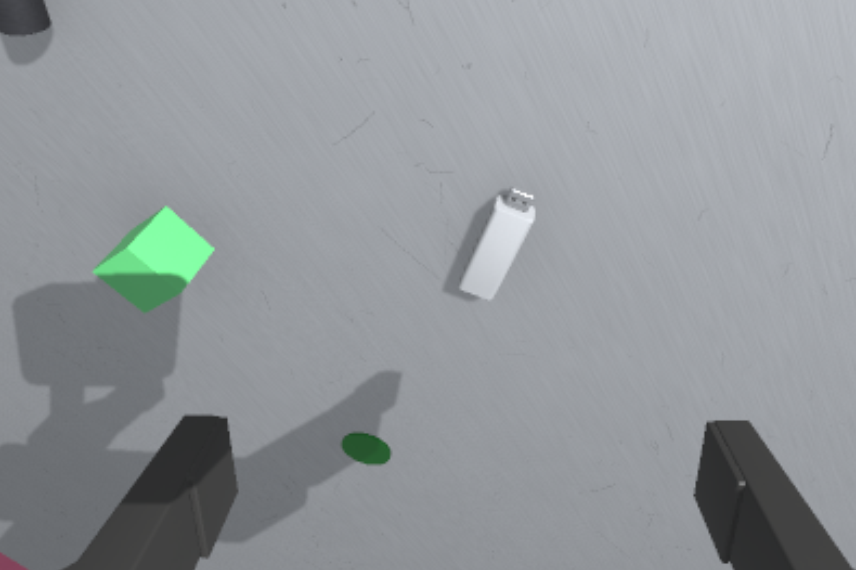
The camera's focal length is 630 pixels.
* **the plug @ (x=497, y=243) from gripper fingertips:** 100 mm.
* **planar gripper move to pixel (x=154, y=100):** 106 mm to the left, 43 mm up.
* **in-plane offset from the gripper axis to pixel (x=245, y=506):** 138 mm to the left, 225 mm down.
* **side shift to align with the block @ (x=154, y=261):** 114 mm to the left.
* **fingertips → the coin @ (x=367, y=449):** 221 mm.
